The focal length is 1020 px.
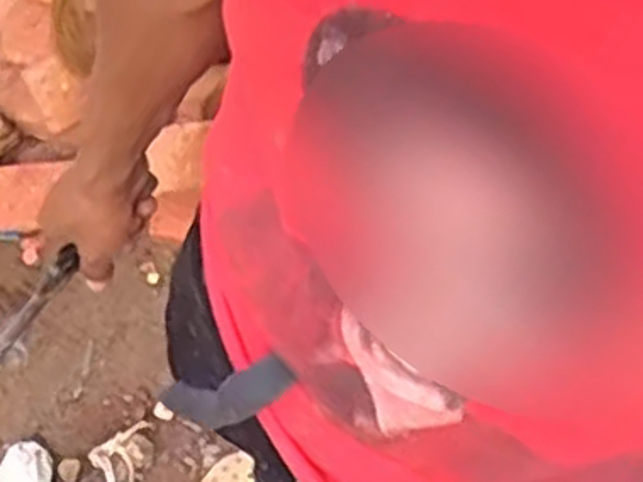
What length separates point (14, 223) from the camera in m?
1.431

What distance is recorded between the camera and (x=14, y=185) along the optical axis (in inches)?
55.84

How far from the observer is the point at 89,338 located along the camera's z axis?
4.502 ft

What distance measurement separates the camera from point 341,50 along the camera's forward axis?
292 millimetres

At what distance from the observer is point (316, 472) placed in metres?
0.581

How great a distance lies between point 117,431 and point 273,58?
110.0 centimetres

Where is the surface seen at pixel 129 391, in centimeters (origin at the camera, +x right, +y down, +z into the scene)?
(-25.9, 20.4, 136.7)

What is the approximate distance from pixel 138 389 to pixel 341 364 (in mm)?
1010

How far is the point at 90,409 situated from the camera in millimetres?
1357

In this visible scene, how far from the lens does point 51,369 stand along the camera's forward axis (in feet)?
4.444

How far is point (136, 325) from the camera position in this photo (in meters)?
1.390

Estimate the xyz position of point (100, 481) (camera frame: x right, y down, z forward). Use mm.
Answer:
(-281, 309, 1280)

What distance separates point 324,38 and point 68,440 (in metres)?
1.150

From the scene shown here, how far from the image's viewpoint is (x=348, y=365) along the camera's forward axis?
1.314 feet

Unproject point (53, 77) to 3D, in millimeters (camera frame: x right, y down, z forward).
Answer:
(-374, -231, 1417)
